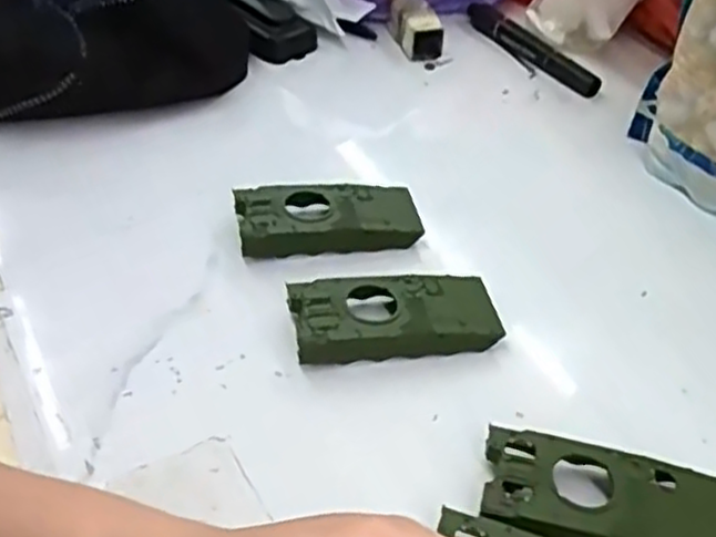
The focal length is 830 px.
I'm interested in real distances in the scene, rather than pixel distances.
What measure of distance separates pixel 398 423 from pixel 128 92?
0.313m

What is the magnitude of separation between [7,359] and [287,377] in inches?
5.41

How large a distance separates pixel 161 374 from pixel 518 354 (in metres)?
0.178

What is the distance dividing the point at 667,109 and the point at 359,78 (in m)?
0.227

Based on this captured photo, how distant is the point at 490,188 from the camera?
1.811 feet

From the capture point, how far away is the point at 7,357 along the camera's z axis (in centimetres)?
40.3

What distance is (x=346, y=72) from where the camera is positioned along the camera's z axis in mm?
645

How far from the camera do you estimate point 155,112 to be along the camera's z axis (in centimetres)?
57.4

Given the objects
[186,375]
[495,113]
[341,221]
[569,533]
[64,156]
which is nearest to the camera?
[569,533]

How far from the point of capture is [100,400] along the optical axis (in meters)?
0.384

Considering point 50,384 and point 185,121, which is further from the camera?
point 185,121

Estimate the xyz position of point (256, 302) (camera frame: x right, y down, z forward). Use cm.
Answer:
(-5.4, 1.8, 43.8)

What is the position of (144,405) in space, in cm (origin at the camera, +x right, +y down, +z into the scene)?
(-10.1, 6.5, 38.7)

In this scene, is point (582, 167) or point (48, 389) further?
point (582, 167)

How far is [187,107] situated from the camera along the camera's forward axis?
0.584m

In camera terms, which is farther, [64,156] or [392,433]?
[64,156]

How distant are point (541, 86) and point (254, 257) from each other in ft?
0.951

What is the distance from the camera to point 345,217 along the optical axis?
0.468 m

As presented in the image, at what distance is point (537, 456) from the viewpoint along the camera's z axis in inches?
13.78

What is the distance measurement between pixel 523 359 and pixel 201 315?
168mm

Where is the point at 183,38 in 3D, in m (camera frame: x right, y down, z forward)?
(-0.119, -0.156, 0.573)

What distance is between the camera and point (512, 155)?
0.578 m

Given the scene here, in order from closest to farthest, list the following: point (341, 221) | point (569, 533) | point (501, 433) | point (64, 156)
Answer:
point (569, 533) → point (501, 433) → point (341, 221) → point (64, 156)
